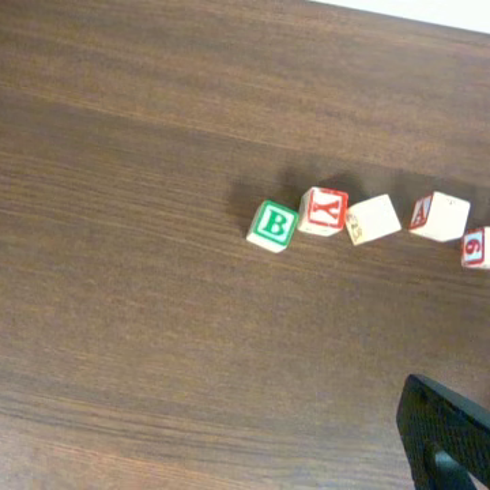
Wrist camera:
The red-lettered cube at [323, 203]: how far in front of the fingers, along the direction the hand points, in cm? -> 26.1 cm
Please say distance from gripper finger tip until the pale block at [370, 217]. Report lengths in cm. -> 30.1 cm
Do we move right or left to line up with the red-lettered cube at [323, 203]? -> Right
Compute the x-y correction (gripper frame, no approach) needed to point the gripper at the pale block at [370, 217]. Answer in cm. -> Right 14.7 cm / down 6.1 cm
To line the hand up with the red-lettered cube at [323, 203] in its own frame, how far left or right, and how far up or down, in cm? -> Right 10.9 cm / down 5.2 cm
